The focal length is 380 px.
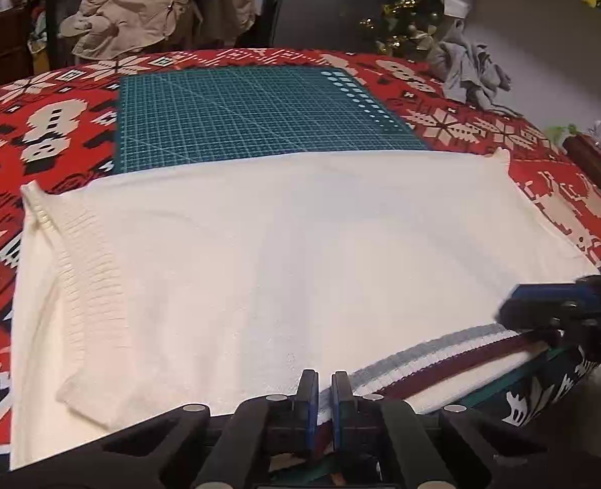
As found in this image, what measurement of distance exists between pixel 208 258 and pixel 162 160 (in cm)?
12.8

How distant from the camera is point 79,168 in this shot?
0.269 metres

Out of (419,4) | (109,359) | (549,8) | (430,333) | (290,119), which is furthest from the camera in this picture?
(419,4)

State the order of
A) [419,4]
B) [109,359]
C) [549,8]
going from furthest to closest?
[419,4], [549,8], [109,359]

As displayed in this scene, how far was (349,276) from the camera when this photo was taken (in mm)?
215

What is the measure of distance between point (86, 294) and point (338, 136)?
10.51 inches

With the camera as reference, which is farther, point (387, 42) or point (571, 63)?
point (387, 42)

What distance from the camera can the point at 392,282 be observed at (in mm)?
218

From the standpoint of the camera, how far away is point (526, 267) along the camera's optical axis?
0.250 metres

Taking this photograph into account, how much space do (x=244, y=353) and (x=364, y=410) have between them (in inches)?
3.24

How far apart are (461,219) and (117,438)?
0.269 meters

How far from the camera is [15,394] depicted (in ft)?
0.447

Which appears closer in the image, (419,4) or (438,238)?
(438,238)

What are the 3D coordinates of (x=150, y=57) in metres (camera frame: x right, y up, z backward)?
(-0.215, 0.271, -0.461)

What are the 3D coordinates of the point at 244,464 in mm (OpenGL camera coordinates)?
(-12, -43, -65)

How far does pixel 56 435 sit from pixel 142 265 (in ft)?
0.330

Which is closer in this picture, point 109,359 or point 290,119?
point 109,359

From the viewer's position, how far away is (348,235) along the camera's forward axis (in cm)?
23.6

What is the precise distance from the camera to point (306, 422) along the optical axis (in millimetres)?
97

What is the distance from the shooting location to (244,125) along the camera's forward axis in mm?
344

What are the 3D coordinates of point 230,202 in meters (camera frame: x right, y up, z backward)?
(-0.045, 0.027, -0.238)

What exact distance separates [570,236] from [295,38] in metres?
1.576

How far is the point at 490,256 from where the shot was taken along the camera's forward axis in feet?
0.822
